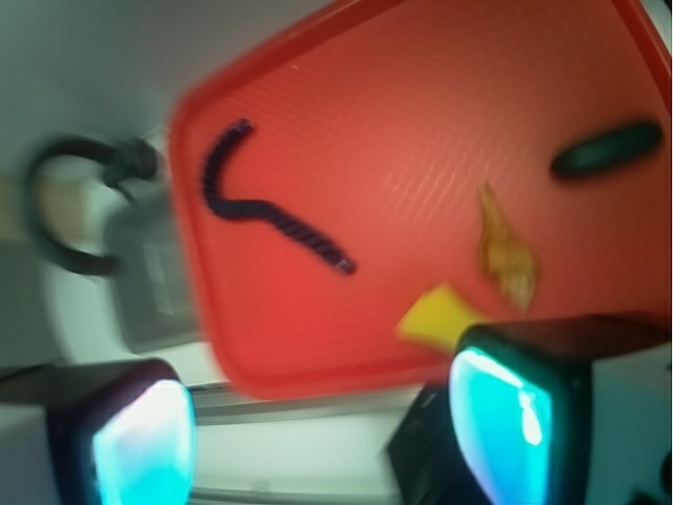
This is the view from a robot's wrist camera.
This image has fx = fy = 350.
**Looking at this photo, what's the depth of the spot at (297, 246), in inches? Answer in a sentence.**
The estimated depth of the spot at (297, 246) from the camera is 11.0 in.

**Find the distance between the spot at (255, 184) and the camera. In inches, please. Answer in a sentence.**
The estimated depth of the spot at (255, 184) from the camera is 11.7 in.

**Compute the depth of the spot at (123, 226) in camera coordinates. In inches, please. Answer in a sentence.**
Measured from the camera, the spot at (123, 226) is 14.7 in away.

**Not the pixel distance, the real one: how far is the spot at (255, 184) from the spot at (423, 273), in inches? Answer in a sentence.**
The spot at (423, 273) lies at a distance from the spot at (255, 184) of about 6.2 in.

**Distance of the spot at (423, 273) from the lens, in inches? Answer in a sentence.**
From the lens, the spot at (423, 273) is about 9.5 in away.

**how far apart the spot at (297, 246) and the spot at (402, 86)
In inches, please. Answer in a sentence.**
Between the spot at (297, 246) and the spot at (402, 86), the distance is 5.7 in.

